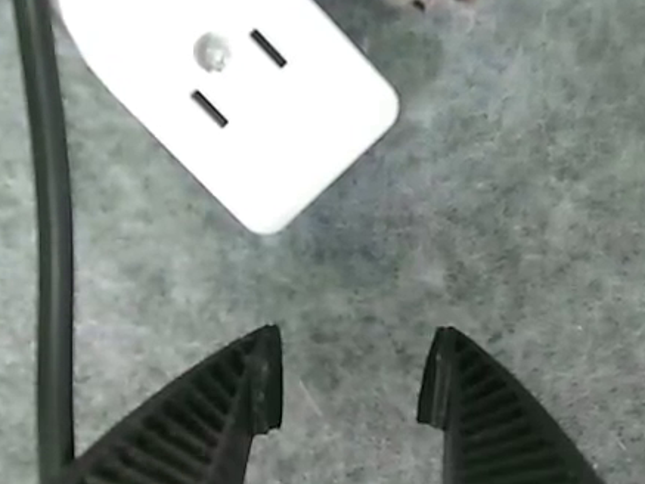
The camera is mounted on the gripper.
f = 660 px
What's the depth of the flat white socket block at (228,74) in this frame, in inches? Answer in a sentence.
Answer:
In this image, the depth of the flat white socket block at (228,74) is roughly 3.8 inches.
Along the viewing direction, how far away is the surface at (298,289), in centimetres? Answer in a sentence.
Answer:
Relative to the camera, the surface at (298,289) sits at a depth of 12.7 centimetres.
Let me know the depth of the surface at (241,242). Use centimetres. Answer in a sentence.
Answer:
Looking through the camera, the surface at (241,242) is about 12.4 centimetres away.
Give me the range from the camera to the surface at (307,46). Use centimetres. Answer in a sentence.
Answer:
The surface at (307,46) appears at a camera distance of 9.6 centimetres.
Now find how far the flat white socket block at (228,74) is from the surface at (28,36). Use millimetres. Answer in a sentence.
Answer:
Going straight from the surface at (28,36) to the flat white socket block at (228,74) covers 41 millimetres.
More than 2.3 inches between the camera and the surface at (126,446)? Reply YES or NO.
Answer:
YES.
